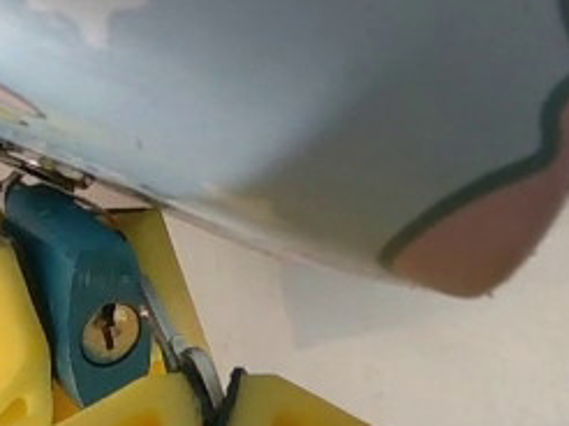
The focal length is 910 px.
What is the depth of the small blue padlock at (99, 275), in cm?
11.7
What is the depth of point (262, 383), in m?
0.088
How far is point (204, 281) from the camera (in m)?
0.599
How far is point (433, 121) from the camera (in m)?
0.063
